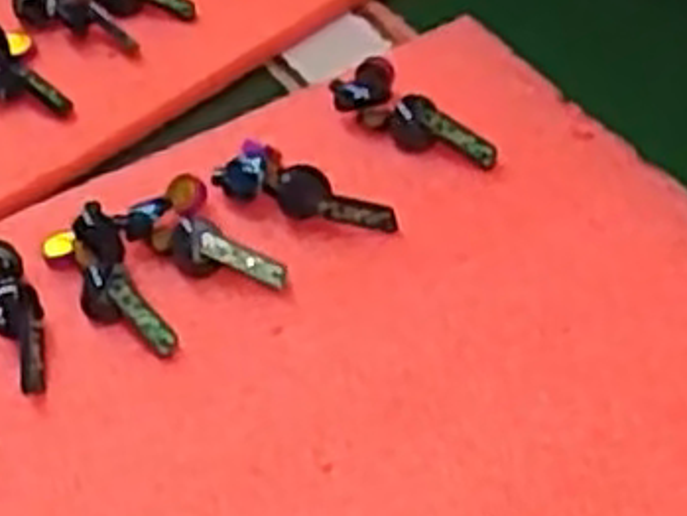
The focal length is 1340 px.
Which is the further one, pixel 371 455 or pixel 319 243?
pixel 319 243

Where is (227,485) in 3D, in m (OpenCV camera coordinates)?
(-0.028, 0.055, 0.319)

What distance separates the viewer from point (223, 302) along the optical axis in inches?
14.31

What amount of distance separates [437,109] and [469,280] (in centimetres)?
6.7

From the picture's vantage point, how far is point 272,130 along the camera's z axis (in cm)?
41.3

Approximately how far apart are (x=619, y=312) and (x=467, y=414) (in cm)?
5.1

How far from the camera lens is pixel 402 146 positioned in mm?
403

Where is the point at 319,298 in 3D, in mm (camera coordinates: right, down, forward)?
(-7, 11, 364)

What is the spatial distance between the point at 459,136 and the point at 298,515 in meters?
0.134

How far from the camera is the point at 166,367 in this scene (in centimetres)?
34.8

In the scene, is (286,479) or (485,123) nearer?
(286,479)

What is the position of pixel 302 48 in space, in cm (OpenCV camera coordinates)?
(-1.4, -7.2, 46.2)

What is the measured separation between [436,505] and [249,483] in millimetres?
45

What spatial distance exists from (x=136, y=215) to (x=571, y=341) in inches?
4.94

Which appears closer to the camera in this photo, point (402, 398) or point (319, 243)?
point (402, 398)

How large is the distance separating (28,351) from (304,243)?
0.085 metres

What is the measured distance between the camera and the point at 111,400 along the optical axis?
1.121 feet

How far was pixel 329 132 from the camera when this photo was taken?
0.411m

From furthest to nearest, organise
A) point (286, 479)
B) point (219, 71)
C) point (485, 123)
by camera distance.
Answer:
1. point (219, 71)
2. point (485, 123)
3. point (286, 479)

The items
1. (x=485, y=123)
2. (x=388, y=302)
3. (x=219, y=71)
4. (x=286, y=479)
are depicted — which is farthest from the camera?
(x=219, y=71)

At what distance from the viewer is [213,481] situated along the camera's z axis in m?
0.320

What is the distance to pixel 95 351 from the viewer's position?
1.160 ft

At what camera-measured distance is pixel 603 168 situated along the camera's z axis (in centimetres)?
39.1
